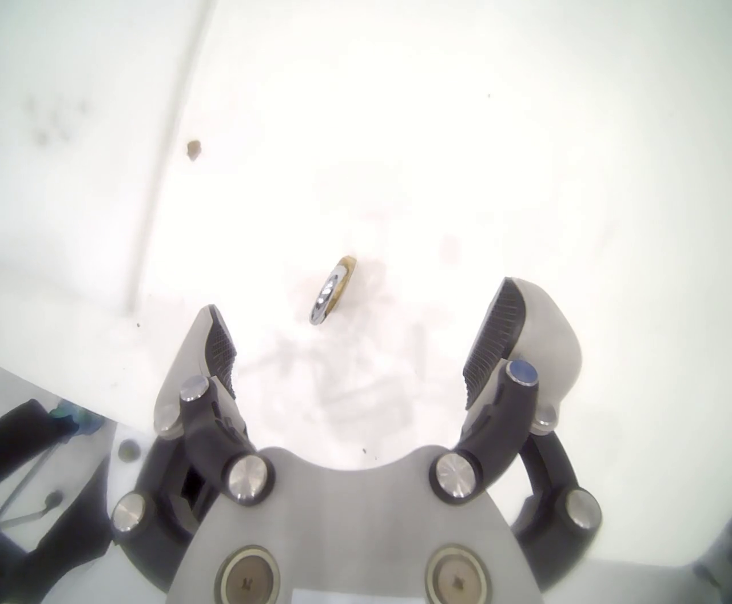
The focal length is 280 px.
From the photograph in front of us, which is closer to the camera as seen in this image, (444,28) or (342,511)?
(342,511)

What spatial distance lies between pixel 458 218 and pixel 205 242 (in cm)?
18.5

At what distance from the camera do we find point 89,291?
213mm

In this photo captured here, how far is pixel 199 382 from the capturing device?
84 millimetres

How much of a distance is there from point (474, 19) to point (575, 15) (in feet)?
0.226

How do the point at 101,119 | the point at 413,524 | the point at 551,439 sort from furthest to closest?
the point at 101,119 → the point at 551,439 → the point at 413,524

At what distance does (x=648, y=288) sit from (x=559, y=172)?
0.110 m

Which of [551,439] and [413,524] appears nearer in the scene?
[413,524]

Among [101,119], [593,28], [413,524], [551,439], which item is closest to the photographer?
[413,524]

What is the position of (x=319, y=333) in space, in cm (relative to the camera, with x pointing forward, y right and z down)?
(20.9, -3.1, 3.1)

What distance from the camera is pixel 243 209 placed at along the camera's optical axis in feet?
0.642

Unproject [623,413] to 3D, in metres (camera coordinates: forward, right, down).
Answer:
(0.204, 0.211, 0.096)

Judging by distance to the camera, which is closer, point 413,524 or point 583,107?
point 413,524

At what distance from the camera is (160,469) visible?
7.1 centimetres

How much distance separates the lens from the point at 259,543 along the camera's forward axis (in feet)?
0.159

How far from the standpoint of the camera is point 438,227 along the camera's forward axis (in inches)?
7.49

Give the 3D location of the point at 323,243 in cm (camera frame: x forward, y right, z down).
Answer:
(19.7, -2.6, -3.5)

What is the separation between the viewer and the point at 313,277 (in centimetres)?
20.2

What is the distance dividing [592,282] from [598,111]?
0.381 feet

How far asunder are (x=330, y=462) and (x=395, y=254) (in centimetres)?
18.0

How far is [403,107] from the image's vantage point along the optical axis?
0.178 metres

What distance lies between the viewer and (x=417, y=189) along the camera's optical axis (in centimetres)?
18.6

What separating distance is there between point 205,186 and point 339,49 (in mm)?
131
